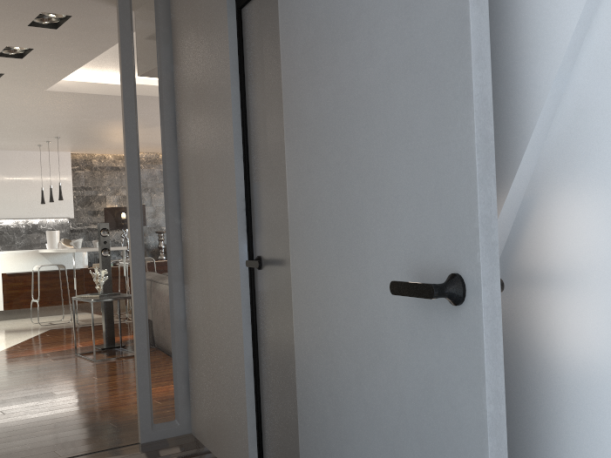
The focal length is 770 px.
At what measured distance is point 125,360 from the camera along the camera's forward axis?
7.08 metres

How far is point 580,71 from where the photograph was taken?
51.5 inches

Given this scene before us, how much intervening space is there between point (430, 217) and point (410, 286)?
14 cm

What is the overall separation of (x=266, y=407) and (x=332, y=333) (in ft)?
4.58

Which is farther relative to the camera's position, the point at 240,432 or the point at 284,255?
the point at 240,432

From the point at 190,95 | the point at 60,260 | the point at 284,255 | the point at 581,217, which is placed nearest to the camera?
the point at 581,217

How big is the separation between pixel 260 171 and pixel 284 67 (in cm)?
103

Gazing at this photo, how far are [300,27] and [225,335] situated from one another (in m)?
1.86

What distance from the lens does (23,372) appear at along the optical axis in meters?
6.79

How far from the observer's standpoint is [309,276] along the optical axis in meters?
2.05

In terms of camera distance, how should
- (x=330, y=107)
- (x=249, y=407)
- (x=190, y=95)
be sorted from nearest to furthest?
(x=330, y=107) → (x=249, y=407) → (x=190, y=95)

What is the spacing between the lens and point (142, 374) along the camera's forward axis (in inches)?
165

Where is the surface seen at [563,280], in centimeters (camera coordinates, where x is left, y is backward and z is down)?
(-47, -137, 10)

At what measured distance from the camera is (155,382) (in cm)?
423

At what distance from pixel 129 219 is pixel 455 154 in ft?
9.98

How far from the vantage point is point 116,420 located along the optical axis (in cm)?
476

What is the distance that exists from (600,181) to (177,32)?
3.28 meters

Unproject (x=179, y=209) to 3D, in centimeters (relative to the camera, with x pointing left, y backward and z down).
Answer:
(68, -432, -11)

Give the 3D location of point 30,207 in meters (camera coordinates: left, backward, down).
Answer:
(4.13, -12.12, -0.32)

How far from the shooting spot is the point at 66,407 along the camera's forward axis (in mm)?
5236

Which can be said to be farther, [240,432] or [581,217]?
[240,432]

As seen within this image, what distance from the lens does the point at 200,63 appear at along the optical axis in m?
3.74
